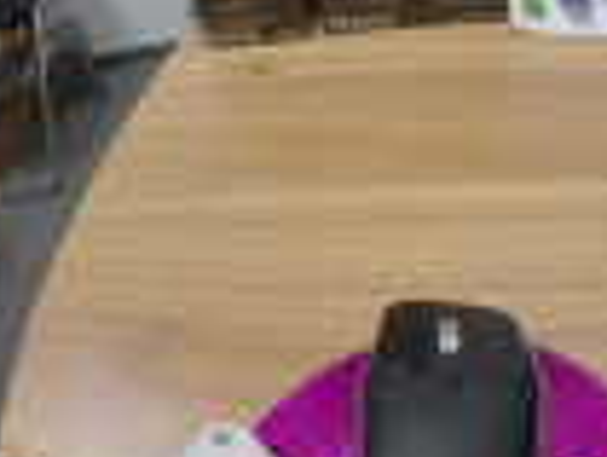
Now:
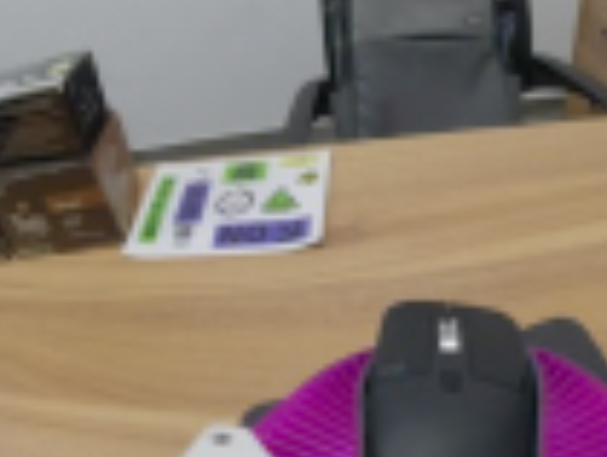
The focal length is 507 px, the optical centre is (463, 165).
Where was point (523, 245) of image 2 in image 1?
out of view
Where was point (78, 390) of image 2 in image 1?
[502, 164]
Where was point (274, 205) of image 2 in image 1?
out of view
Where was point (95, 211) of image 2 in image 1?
out of view
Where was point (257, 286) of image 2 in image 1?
out of view
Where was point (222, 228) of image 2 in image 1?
out of view
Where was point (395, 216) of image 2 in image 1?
out of view
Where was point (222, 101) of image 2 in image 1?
out of view
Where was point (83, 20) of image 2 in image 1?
out of view
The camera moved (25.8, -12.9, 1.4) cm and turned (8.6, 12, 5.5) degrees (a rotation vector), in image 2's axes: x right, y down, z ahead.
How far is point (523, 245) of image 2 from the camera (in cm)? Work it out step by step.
Same point in image 1: out of view, so can't triangulate
Depth by eye ≈ 42.7 cm
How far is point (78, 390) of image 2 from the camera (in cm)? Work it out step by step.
Same point in image 1: (502, 164)
Lens distortion: too large to triangulate
Depth by eye ≈ 26.8 cm
